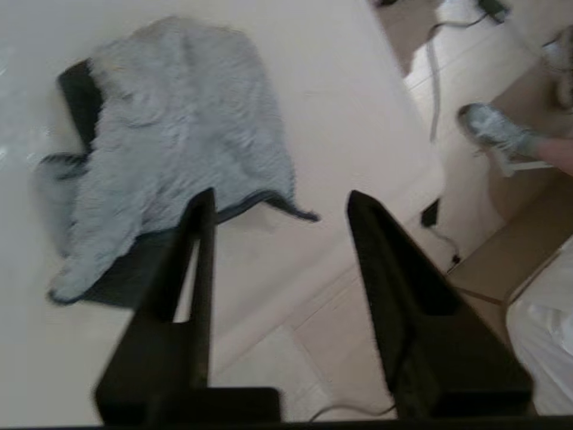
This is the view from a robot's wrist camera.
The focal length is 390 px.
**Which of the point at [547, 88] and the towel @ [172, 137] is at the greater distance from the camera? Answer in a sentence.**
In this photo, of the point at [547, 88] and the towel @ [172, 137], the more distant one is the point at [547, 88].

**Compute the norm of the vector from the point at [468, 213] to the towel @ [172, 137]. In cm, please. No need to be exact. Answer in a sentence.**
The distance separating the point at [468, 213] and the towel @ [172, 137] is roughly 139 centimetres.

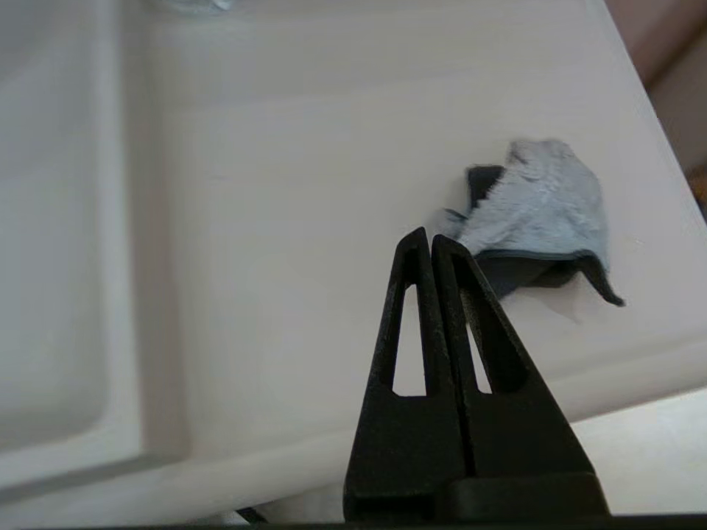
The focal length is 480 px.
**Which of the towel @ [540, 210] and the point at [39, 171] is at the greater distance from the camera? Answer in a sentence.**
In this photo, of the towel @ [540, 210] and the point at [39, 171], the more distant one is the point at [39, 171].

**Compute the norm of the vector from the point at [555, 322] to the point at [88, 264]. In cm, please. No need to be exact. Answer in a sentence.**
The distance separating the point at [555, 322] and the point at [88, 264] is roughly 31 centimetres.

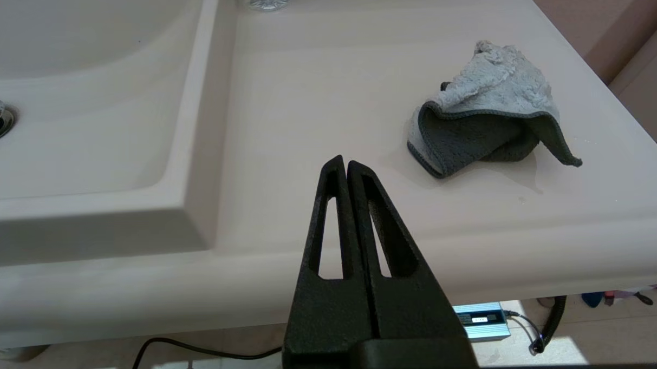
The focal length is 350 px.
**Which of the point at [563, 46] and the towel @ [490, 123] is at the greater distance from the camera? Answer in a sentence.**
In this photo, of the point at [563, 46] and the towel @ [490, 123], the more distant one is the point at [563, 46].

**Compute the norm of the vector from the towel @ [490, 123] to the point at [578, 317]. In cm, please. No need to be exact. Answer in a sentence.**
The distance separating the towel @ [490, 123] and the point at [578, 317] is roughly 99 centimetres.

